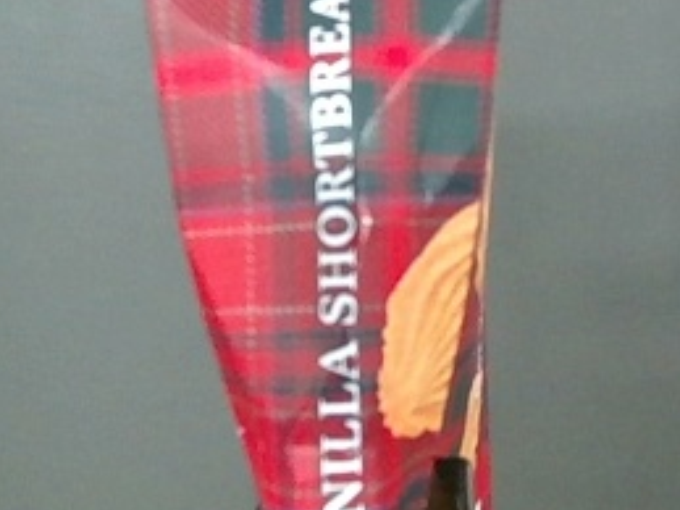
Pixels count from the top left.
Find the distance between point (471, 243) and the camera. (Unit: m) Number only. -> 0.104
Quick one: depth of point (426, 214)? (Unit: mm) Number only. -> 101
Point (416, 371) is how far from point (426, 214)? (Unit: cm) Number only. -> 1.7
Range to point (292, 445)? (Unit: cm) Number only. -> 10.8
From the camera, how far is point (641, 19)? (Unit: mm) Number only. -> 519
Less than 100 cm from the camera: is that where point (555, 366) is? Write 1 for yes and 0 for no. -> 1
